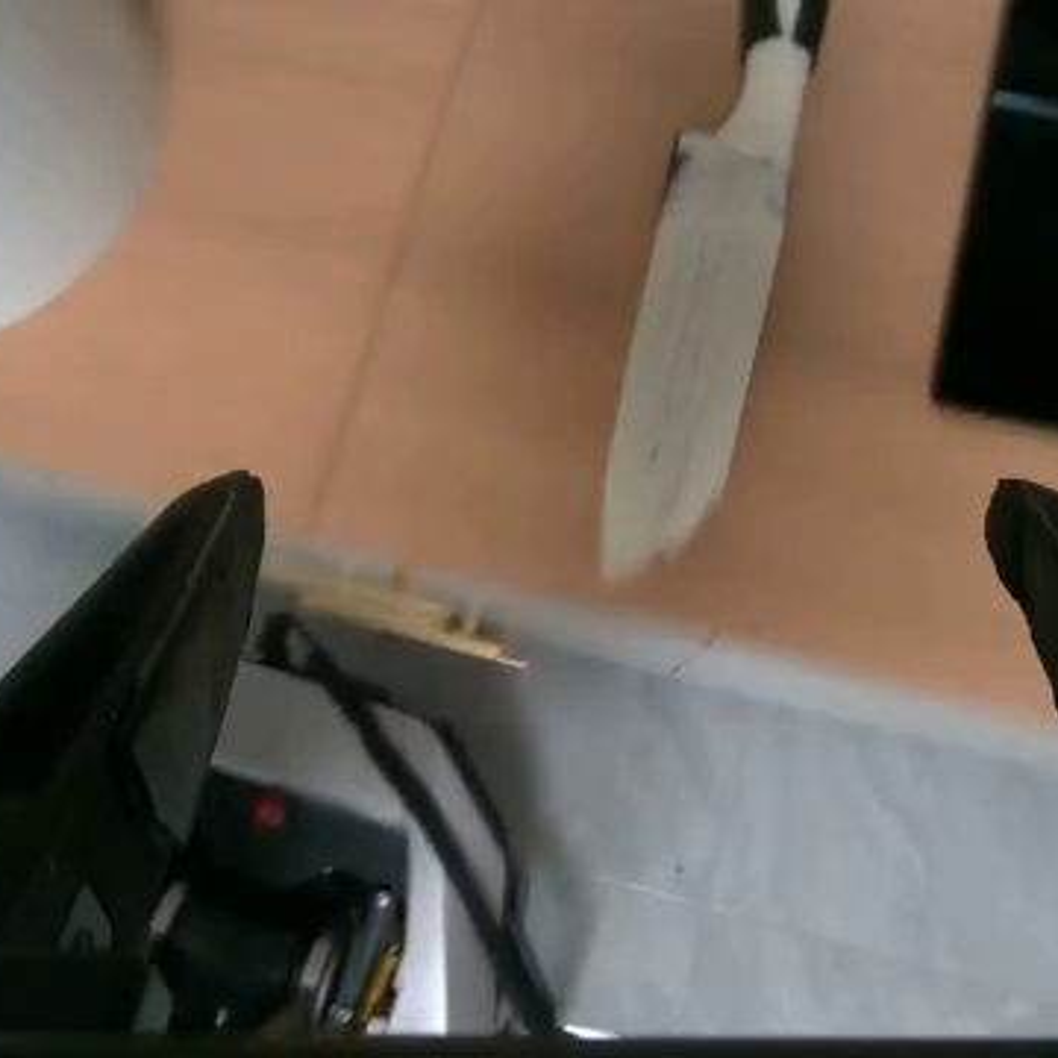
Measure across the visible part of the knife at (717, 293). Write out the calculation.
True span ≈ 3.8 cm
Edge pixels: (648, 277), (765, 304)
Span in pixels = √((765 − 648)² + (304 − 277)²) = 120 px
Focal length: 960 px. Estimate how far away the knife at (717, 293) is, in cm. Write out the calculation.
Depth = focal length × true span ÷ span in pixels = 960 × 3.8 ÷ 120 = 30.4 cm
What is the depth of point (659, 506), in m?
0.297
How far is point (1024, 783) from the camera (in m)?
0.975
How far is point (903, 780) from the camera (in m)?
0.982
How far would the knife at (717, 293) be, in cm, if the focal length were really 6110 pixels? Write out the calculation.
Depth = focal length × true span ÷ span in pixels = 6110 × 3.8 ÷ 120 = 193.5 cm
